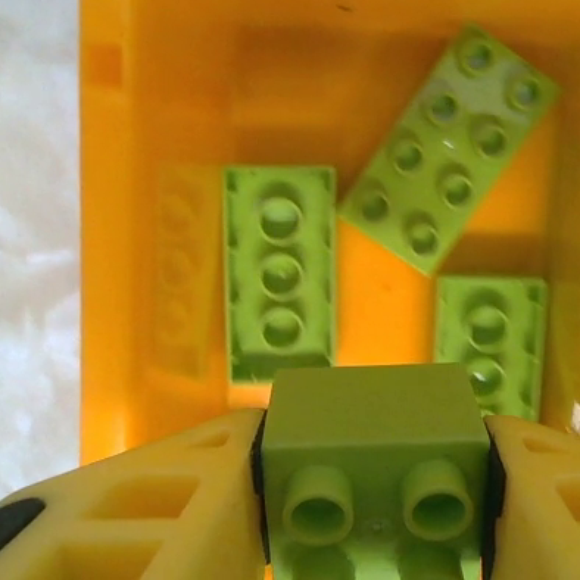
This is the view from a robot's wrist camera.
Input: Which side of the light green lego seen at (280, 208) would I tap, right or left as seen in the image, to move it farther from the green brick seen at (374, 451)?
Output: right
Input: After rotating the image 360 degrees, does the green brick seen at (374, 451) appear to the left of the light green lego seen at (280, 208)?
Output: no
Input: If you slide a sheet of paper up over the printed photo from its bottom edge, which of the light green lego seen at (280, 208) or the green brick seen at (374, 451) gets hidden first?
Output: the green brick
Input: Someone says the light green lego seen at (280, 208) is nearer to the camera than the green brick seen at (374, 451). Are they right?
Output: no
